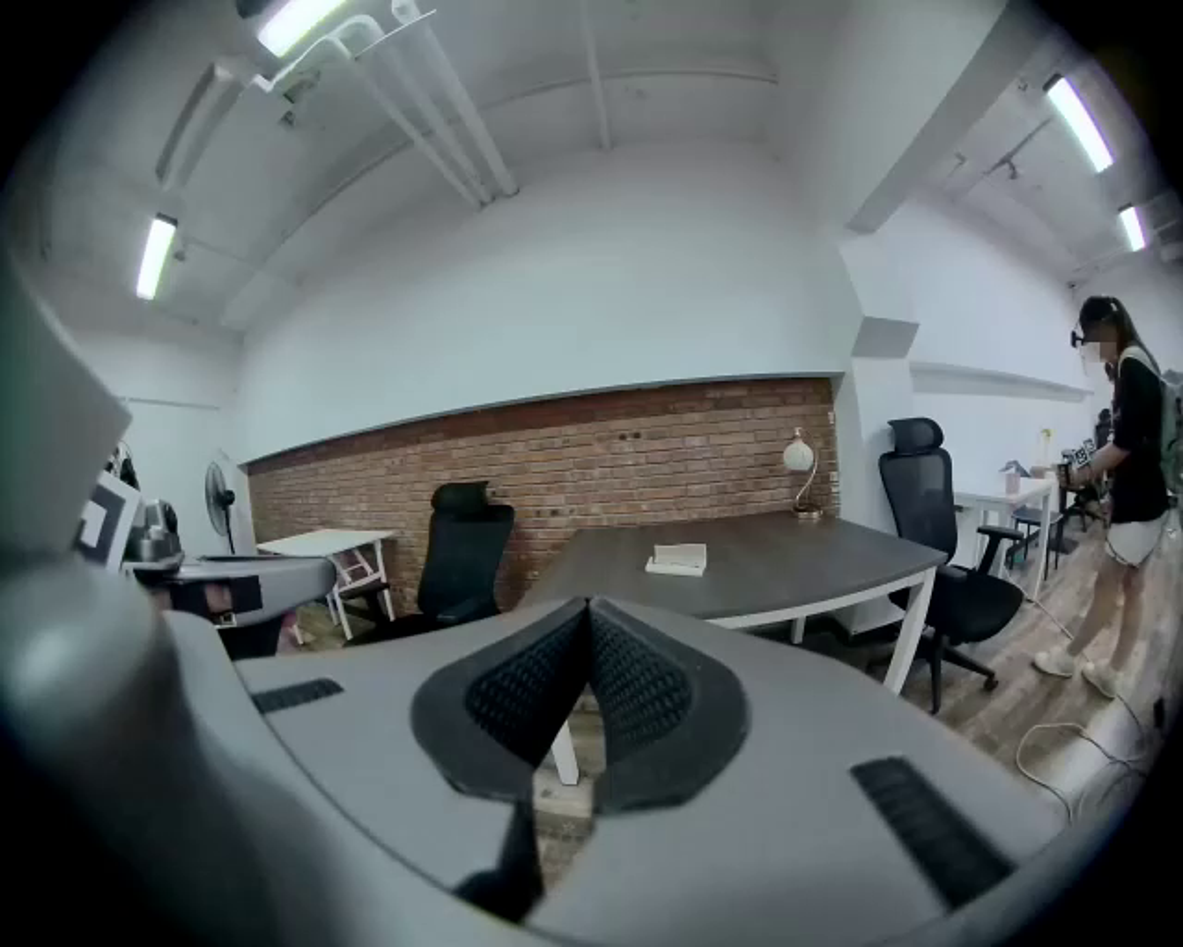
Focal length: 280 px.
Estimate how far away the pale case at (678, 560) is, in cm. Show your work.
True span: about 18.3 cm
Endpoints: (647, 560), (707, 560)
Span in the image = 707 - 647 = 60 px
Depth = focal length * true span / span in the image = 280 * 18.3 / 60 = 85.4 cm
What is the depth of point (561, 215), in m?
1.22
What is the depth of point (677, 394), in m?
1.31
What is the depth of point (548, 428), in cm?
141.0
